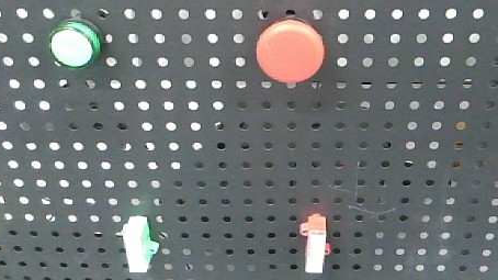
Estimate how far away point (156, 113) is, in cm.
34.8
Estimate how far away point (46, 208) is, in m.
0.389
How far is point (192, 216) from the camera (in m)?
0.388
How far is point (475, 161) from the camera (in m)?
0.368
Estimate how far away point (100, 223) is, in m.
0.394
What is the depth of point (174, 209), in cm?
38.6
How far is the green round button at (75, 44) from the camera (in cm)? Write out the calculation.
Actual size ≈ 2.9 cm
Edges: (75, 19), (75, 68)
Size in pixels = 68 − 19 = 49 px
Focal length ≈ 540 px
Distance = focal length × actual size / size in pixels = 540 × 2.9 / 49 = 32.0 cm
